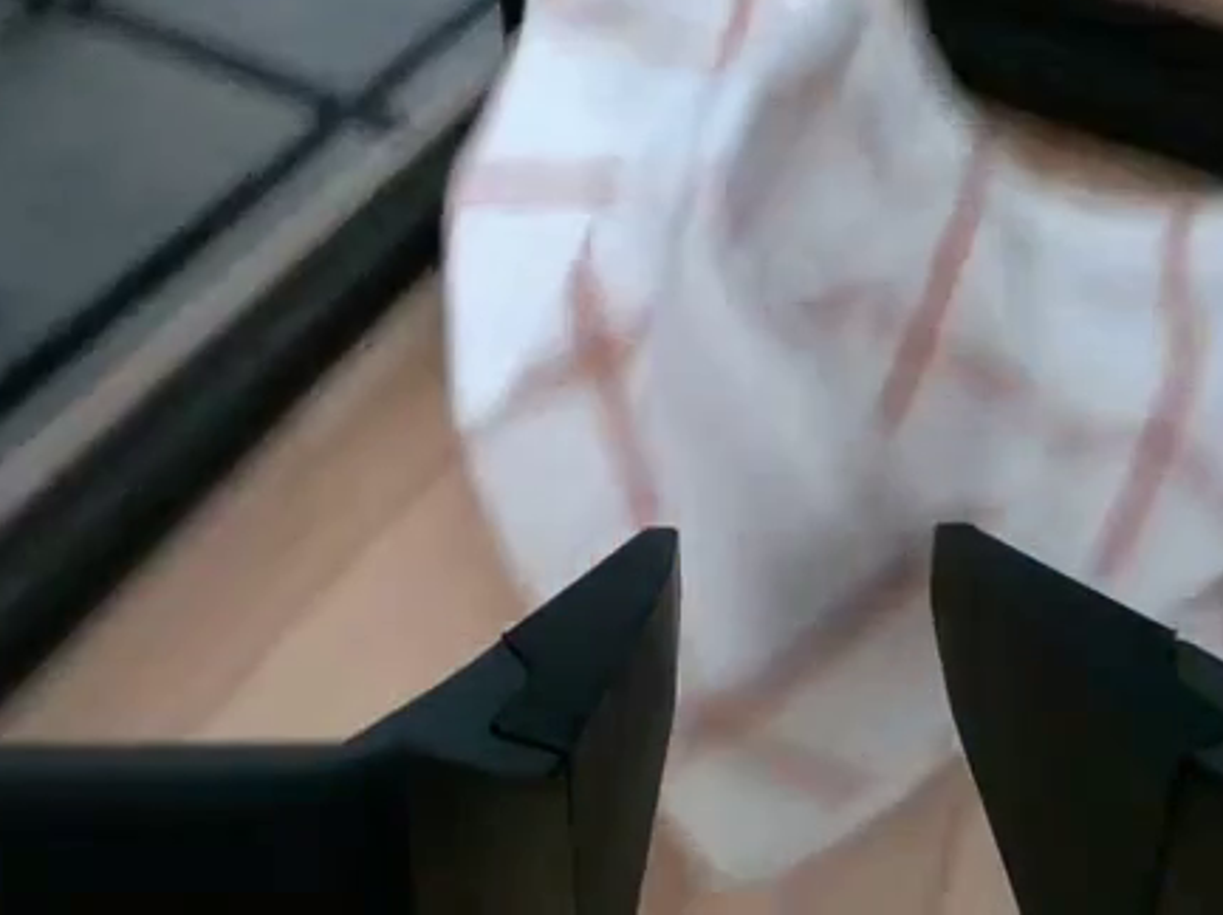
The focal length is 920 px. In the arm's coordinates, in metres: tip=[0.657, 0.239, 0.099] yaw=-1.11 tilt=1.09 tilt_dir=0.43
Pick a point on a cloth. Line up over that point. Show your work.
Cloth: pixel (772, 377)
Spot straight below the gripper: (780, 752)
Offset right in the picture: about -0.003 m
Offset up in the picture: about 0.043 m
Picture right, in the arm's axes = (cos(yaw), sin(yaw)) = (cos(-1.11), sin(-1.11)) = (0.445, -0.896)
Picture up, in the arm's axes = (-sin(yaw), cos(yaw)) = (0.896, 0.445)
Move = offset right * picture right + offset up * picture up = -0.003 * (0.445, -0.896) + 0.043 * (0.896, 0.445) = (0.037, 0.022) m
New position = tip + move = (0.657, 0.239) + (0.037, 0.022) = (0.694, 0.261) m
Length of the move = sqrt(0.037^2 + 0.022^2) = 0.043 m
Lined up before moving (within 0.02 m)? 0.043 >= 0.02, so no
